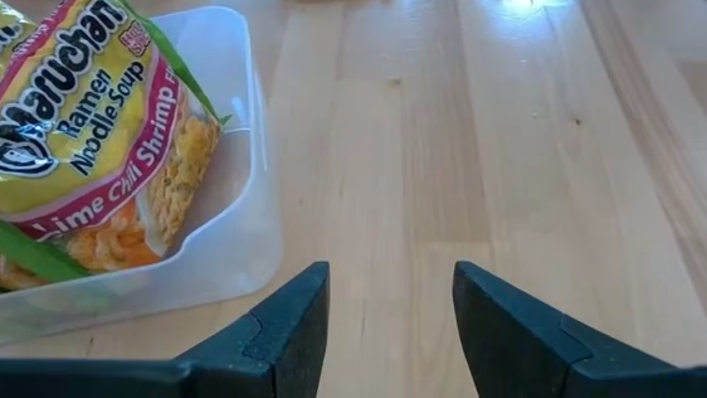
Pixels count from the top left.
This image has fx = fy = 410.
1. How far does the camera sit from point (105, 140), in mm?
186
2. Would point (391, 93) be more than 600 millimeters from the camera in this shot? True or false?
False.
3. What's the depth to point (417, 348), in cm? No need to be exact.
19
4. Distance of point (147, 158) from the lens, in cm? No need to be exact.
21
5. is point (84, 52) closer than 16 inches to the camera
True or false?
True.
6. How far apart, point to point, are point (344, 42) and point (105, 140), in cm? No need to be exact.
20
